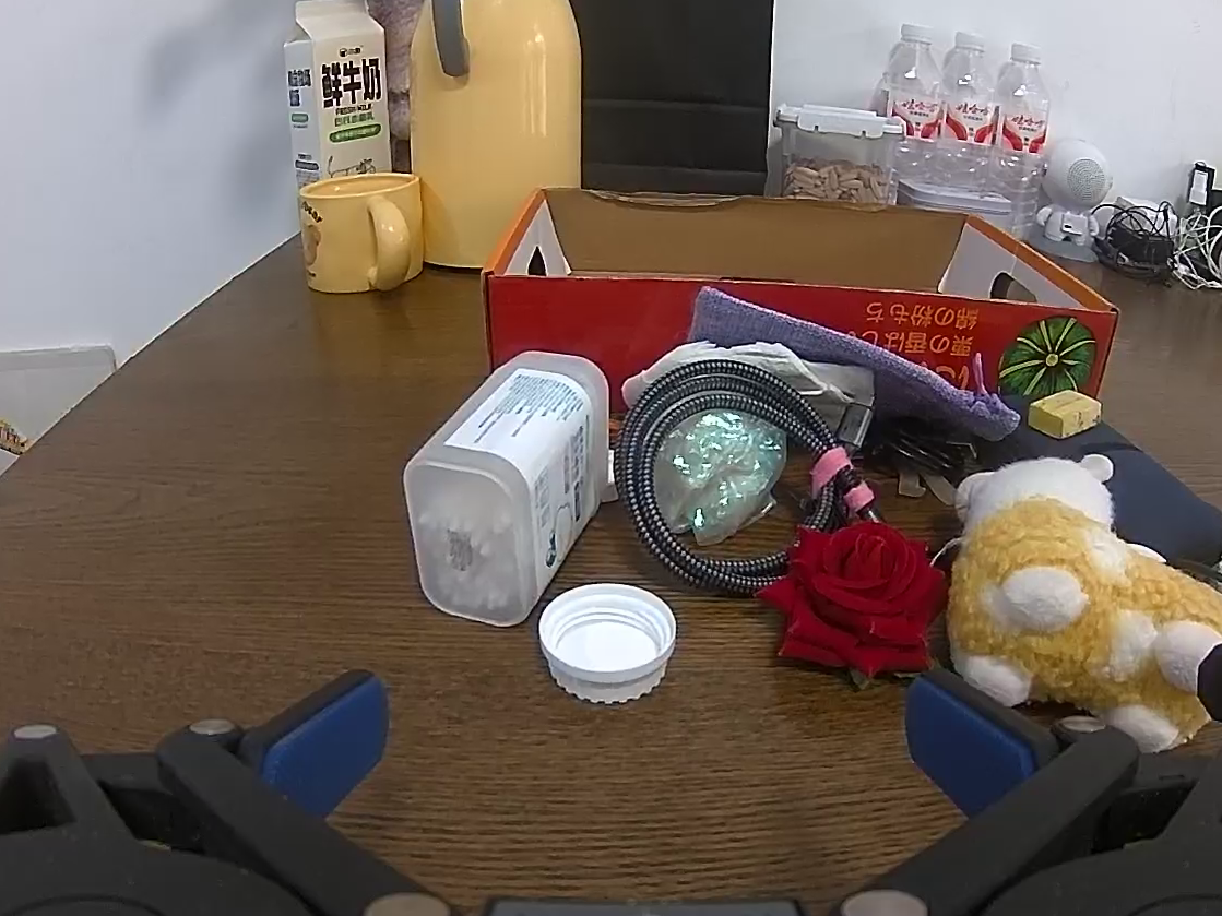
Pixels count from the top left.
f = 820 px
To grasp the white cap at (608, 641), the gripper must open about 4.0 cm.
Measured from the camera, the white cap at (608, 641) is 24.0 cm away.
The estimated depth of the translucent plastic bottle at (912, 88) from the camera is 75.3 cm.
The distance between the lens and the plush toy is 20.6 cm.
